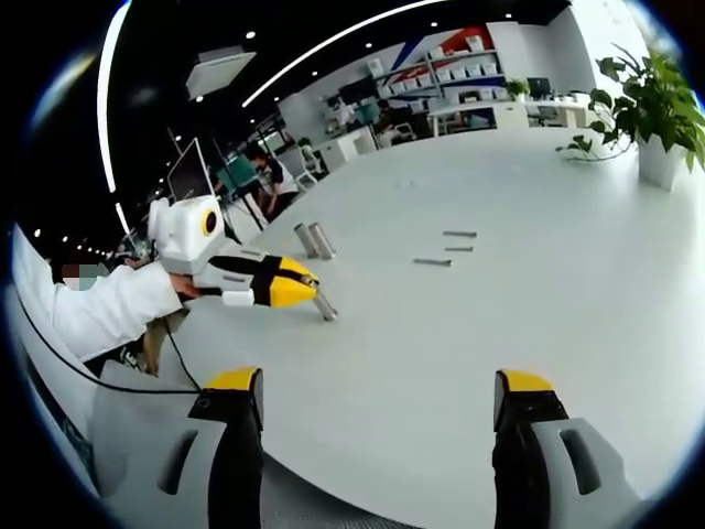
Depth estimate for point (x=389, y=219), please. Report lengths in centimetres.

Approx. 43.0 centimetres

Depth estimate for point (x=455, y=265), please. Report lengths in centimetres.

Approx. 27.4 centimetres

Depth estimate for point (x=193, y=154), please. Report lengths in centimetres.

Approx. 57.4 centimetres

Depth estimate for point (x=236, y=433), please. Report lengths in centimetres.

Approx. 8.1 centimetres

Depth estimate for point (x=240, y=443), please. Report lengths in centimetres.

Approx. 8.0 centimetres

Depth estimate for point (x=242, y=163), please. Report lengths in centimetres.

Approx. 160.4 centimetres

